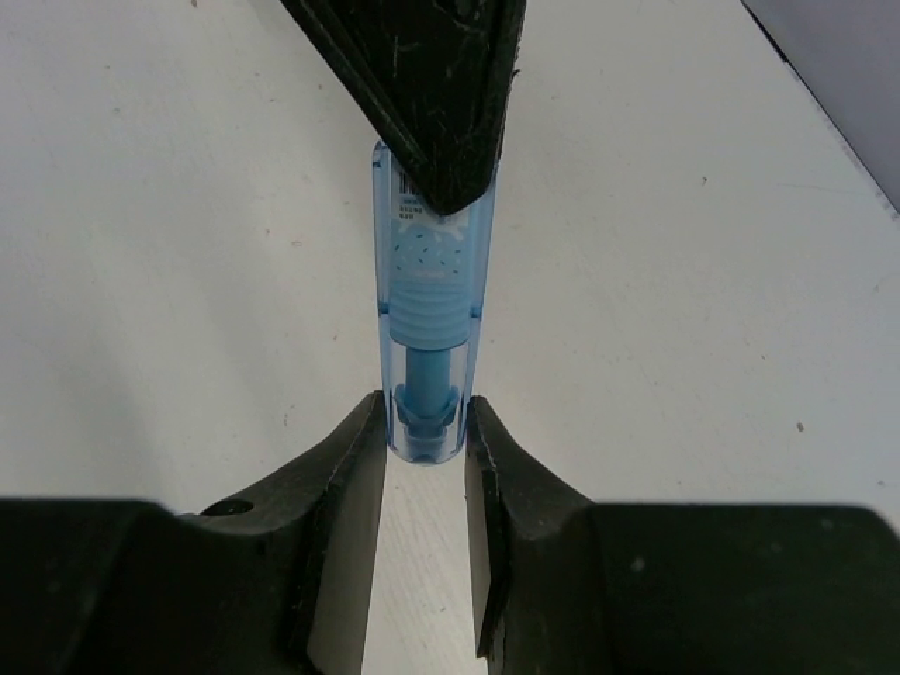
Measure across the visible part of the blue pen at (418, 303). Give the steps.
Actual size ≈ 2.6 cm
Edges: (378, 303), (481, 303)
Apparent size = 481 - 378 = 103 px
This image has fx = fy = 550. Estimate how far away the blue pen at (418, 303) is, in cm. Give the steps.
Distance from the camera = focal length × actual size / apparent size = 550 × 2.6 / 103 = 13.9 cm
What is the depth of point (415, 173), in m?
0.107
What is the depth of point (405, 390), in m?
0.139
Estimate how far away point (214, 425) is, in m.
0.304
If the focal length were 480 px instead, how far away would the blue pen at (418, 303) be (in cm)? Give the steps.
Distance from the camera = focal length × actual size / apparent size = 480 × 2.6 / 103 = 12.1 cm
